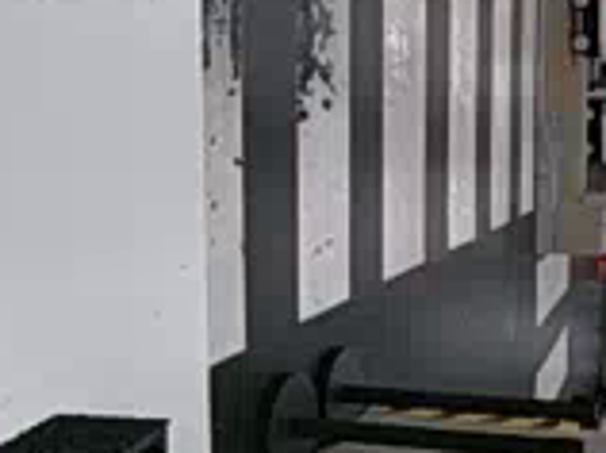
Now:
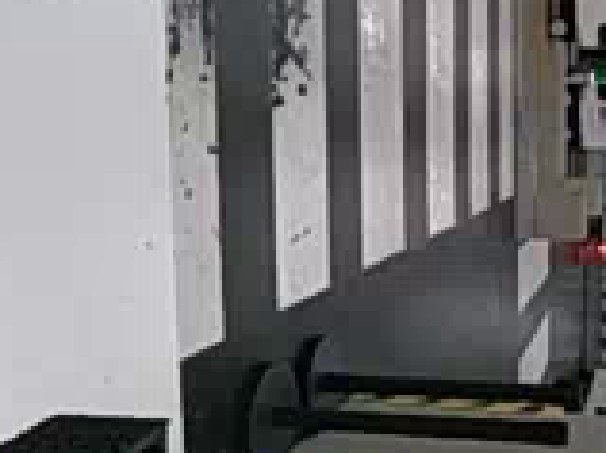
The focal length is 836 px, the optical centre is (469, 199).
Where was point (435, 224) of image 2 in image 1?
[455, 238]
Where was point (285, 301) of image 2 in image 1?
[306, 312]
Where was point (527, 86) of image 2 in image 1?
[549, 101]
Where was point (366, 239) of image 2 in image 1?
[386, 253]
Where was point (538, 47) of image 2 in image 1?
[561, 63]
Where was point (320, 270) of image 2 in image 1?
[340, 283]
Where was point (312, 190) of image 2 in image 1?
[334, 202]
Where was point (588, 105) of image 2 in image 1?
out of view
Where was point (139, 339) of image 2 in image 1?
[172, 358]
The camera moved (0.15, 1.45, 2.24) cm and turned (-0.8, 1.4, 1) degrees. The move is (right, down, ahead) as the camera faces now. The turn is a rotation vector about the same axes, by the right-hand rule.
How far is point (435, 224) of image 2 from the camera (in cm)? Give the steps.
Same point in image 1: (455, 238)
Lens distortion: small
Without the rotation = (455, 238) rotated by (0.8, -1.4, -1) degrees = (435, 227)
Disparity in y = 227 - 224 = 3 px, too small to triangulate
Depth by eye: about 430.1 cm
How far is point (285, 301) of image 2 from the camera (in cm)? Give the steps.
Same point in image 1: (306, 312)
Lens distortion: small
Without the rotation = (306, 312) rotated by (0.8, -1.4, -1) degrees = (287, 304)
Disparity in y = 304 - 301 = 3 px, too small to triangulate
Depth by eye: about 260.8 cm
